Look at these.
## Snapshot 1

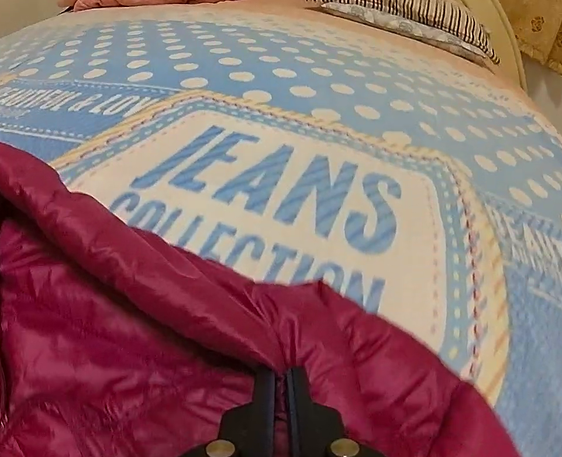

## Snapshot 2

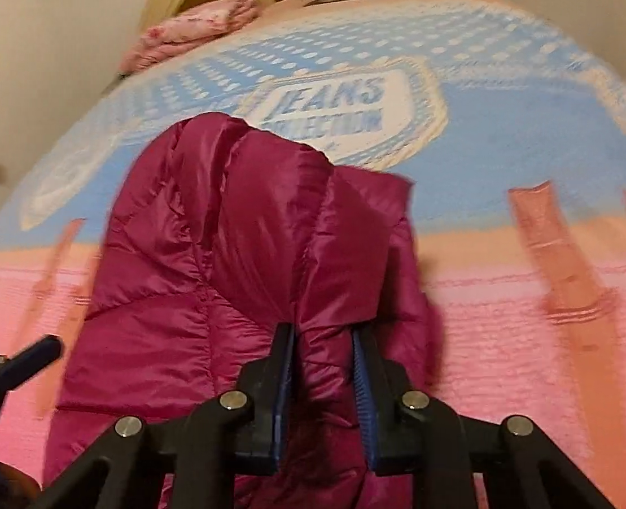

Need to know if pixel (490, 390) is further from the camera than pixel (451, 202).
No.

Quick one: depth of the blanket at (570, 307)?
19.1 centimeters.

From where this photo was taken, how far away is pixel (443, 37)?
56.1 centimeters.

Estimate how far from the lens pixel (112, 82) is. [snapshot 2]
175.9 centimeters.

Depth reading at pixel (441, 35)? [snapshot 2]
57.4 centimeters.

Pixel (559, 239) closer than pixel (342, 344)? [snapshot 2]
No.

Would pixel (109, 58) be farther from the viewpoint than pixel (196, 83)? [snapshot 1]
Yes.

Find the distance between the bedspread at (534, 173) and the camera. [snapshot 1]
36.4 centimeters.

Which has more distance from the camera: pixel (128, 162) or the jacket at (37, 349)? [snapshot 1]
Pixel (128, 162).

